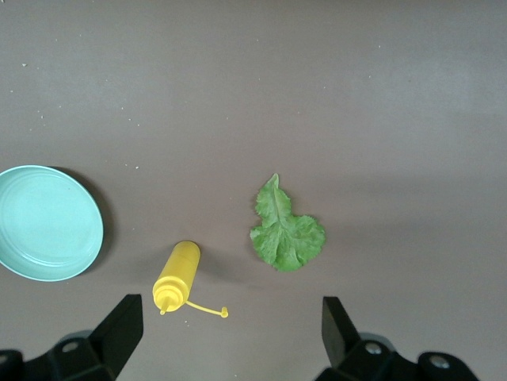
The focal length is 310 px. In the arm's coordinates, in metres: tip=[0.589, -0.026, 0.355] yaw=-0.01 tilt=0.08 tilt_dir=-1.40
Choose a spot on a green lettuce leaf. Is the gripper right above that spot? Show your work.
Green lettuce leaf: pixel (287, 240)
Going straight down, the gripper lands at: (243, 186)
Error right in the image ≈ 0.074 m
Error up in the image ≈ -0.091 m
Image right, in the arm's axes = (cos(yaw), sin(yaw)) = (cos(-0.01), sin(-0.01)) = (1.000, -0.010)
Image up, in the arm's axes = (-sin(yaw), cos(yaw)) = (0.010, 1.000)
Move = error right × image right + error up × image up = 0.074 × (1.000, -0.010) + (-0.091) × (0.010, 1.000) = (0.073, -0.092) m
Goal = tip + move = (0.589, -0.026) + (0.073, -0.092) = (0.662, -0.118) m
Length of the move = √(0.073² + (-0.092)²) = 0.117 m
Lined up (within 0.02 m)? 0.117 ≥ 0.02, so no
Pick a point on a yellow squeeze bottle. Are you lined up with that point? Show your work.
Yellow squeeze bottle: pixel (173, 285)
Going straight down, the gripper lands at: (243, 186)
Error right in the image ≈ -0.088 m
Error up in the image ≈ -0.096 m
Image right, in the arm's axes = (cos(yaw), sin(yaw)) = (cos(-0.01), sin(-0.01)) = (1.000, -0.010)
Image up, in the arm's axes = (-sin(yaw), cos(yaw)) = (0.010, 1.000)
Move = error right × image right + error up × image up = -0.088 × (1.000, -0.010) + (-0.096) × (0.010, 1.000) = (-0.089, -0.095) m
Goal = tip + move = (0.589, -0.026) + (-0.089, -0.095) = (0.500, -0.121) m
Length of the move = √((-0.089)² + (-0.095)²) = 0.130 m
Lined up (within 0.02 m)? 0.130 ≥ 0.02, so no
